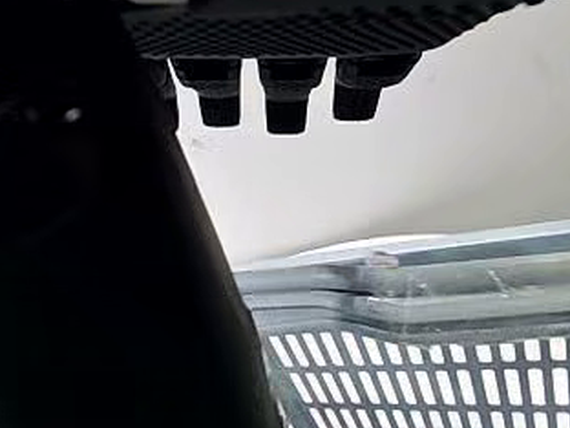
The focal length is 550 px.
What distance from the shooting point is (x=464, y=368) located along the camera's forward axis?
395mm

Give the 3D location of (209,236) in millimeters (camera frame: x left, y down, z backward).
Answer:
(10, 3, -73)

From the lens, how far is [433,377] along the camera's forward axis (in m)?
0.404

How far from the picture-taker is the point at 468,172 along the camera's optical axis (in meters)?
0.684

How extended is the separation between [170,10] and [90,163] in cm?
2.2

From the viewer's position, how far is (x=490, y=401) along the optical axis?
40.5cm

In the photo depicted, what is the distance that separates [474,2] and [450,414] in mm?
404

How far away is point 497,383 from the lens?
0.395m

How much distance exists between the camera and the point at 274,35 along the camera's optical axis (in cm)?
8.0

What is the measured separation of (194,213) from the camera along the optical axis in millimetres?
70

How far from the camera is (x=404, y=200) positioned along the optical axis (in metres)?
0.700

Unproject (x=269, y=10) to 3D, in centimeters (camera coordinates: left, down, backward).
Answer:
(0.2, -2.5, -6.9)

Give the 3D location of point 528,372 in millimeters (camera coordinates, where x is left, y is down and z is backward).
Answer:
(-167, 109, -389)

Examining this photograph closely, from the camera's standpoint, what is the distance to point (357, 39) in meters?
0.084
